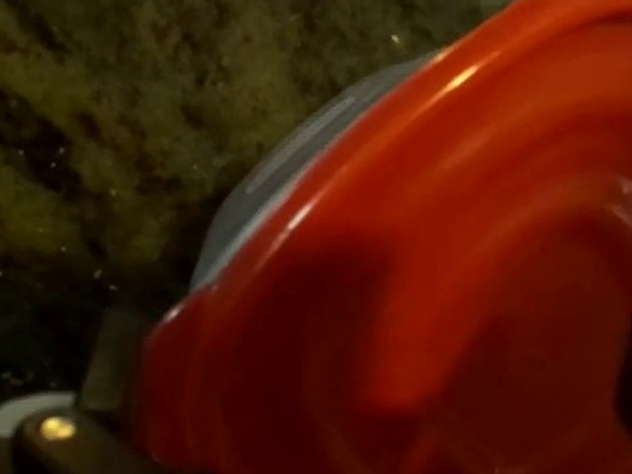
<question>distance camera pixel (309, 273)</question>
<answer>17.6 centimetres</answer>
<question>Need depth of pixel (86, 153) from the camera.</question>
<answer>24.9 centimetres</answer>
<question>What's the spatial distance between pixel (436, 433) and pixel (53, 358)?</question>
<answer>12.2 centimetres</answer>
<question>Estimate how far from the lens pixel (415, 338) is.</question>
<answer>20.3 centimetres</answer>
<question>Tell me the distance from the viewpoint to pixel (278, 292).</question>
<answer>17.3 centimetres</answer>
